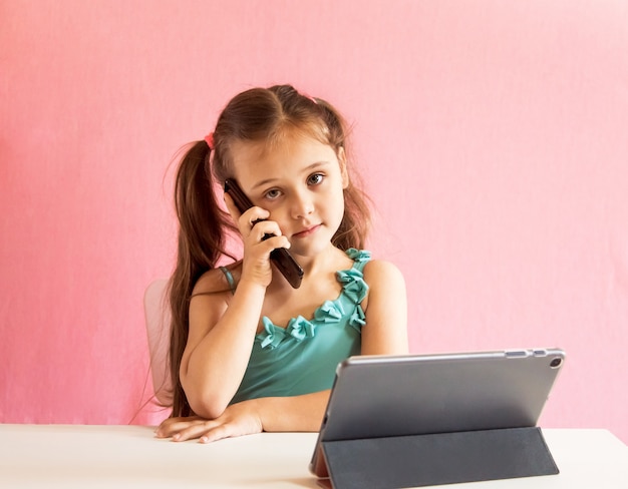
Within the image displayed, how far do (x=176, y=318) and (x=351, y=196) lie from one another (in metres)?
0.40

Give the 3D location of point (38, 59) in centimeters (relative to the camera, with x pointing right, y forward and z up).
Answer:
(-62, 193, 42)

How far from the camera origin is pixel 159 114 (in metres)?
1.92

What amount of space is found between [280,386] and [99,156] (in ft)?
2.63

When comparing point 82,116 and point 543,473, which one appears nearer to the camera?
point 543,473

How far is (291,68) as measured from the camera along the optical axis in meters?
1.95

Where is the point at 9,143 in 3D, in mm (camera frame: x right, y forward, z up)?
(-684, 1915, 227)

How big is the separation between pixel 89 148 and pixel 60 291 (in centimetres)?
33

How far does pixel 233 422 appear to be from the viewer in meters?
1.06

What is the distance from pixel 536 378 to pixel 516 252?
3.86ft

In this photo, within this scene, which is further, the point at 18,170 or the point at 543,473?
the point at 18,170

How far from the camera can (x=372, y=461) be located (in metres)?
0.78

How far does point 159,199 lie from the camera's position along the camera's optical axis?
1923 millimetres

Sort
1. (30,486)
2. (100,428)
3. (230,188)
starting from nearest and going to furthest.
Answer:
(30,486) < (100,428) < (230,188)

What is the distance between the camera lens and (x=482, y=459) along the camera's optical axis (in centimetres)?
82

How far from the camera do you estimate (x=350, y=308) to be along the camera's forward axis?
1383mm

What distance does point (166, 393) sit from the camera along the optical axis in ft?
4.97

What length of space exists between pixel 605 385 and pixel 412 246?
0.56 meters

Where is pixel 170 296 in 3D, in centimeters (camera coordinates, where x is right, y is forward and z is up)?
(-25, 146, -9)

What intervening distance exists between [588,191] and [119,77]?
1.10 metres

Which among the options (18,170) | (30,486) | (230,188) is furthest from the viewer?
(18,170)

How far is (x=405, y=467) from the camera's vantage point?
79 cm

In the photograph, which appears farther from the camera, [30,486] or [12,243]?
[12,243]
